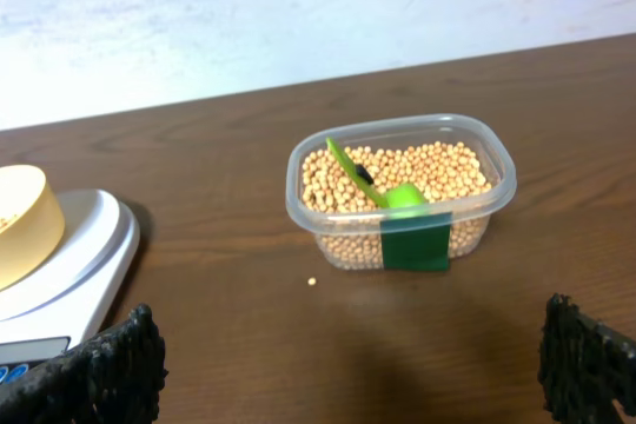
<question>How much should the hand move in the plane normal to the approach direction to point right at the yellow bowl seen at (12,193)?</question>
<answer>left: 28.6 centimeters; down: 5.1 centimeters</answer>
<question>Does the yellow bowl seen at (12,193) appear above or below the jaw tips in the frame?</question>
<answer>above</answer>
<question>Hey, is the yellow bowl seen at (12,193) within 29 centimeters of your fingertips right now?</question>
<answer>nope</answer>
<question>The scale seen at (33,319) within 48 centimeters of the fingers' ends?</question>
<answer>yep</answer>
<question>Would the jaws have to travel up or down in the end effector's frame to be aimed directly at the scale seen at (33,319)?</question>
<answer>down</answer>
